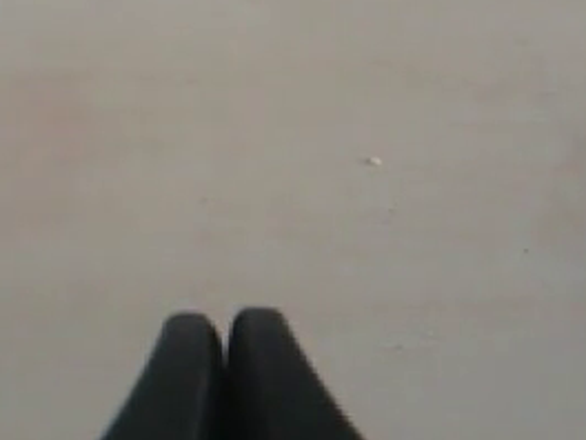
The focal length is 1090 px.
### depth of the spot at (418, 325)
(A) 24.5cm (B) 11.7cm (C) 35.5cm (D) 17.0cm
(C) 35.5cm

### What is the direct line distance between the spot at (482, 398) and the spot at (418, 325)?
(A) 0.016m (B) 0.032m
(B) 0.032m

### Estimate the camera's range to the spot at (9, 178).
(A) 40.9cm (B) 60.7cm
(A) 40.9cm

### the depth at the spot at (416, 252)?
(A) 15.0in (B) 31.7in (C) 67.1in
(A) 15.0in

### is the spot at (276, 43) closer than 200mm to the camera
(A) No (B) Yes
(A) No

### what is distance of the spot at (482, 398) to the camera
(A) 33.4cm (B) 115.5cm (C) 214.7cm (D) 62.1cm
(A) 33.4cm

